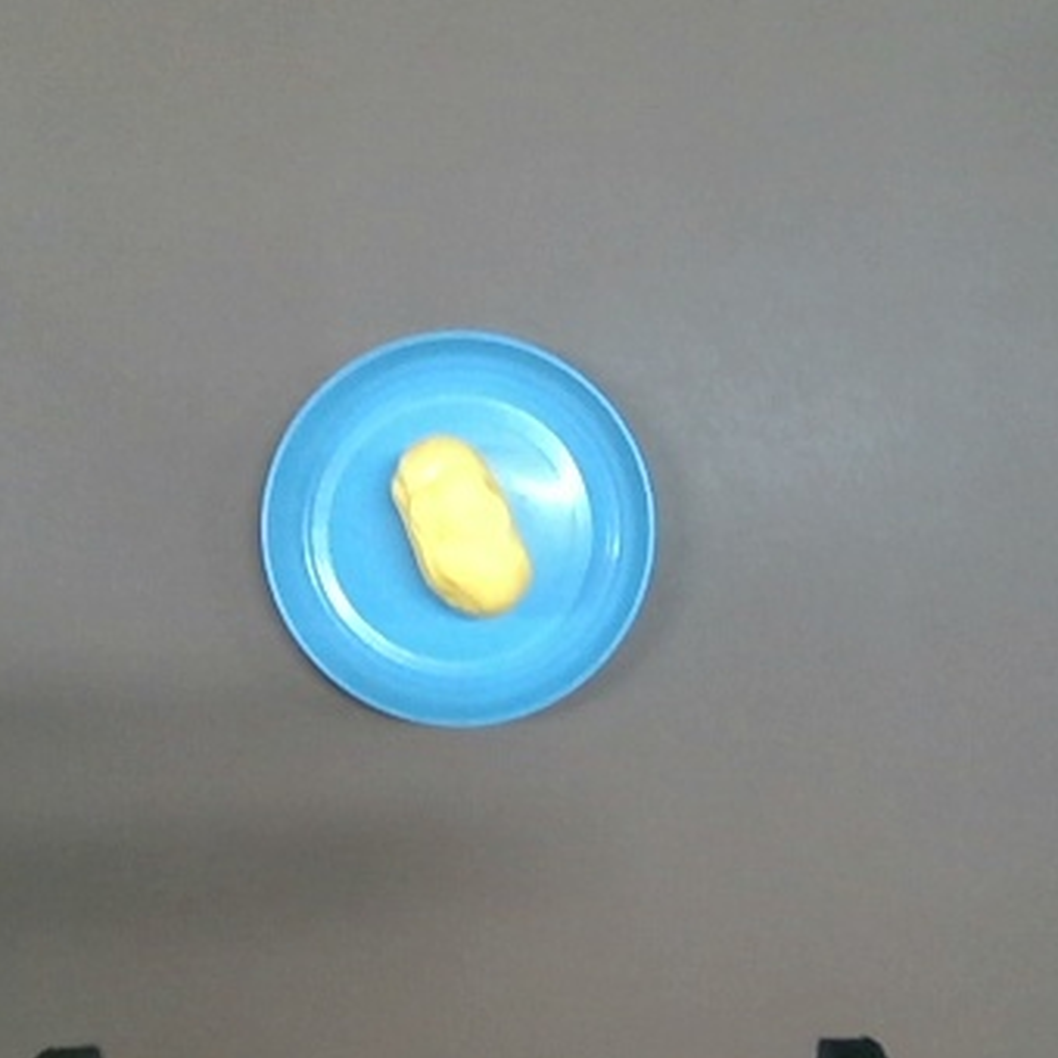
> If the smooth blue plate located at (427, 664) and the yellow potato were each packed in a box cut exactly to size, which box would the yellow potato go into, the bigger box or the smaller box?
The smaller box
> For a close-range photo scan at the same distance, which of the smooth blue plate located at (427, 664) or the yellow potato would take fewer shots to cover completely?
The yellow potato
